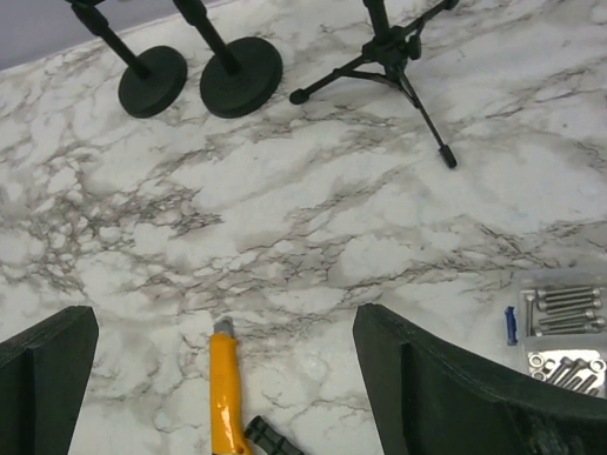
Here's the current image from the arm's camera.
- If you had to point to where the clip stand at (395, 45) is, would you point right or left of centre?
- right
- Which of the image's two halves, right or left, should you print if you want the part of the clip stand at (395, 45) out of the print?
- left
